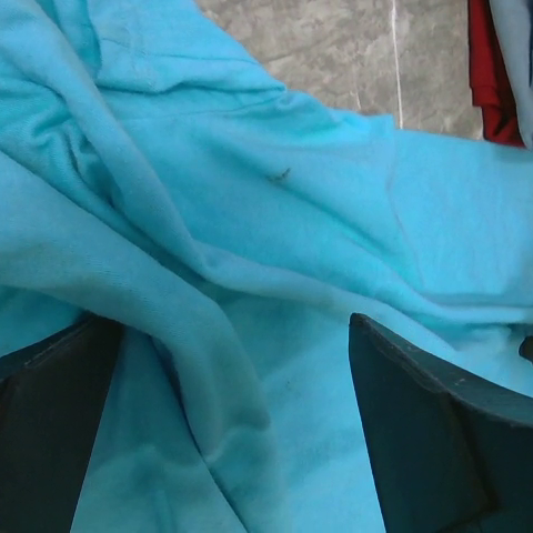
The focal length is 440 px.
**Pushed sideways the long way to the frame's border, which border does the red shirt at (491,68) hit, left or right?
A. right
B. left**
B. left

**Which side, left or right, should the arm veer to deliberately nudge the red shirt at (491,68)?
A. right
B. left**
A. right

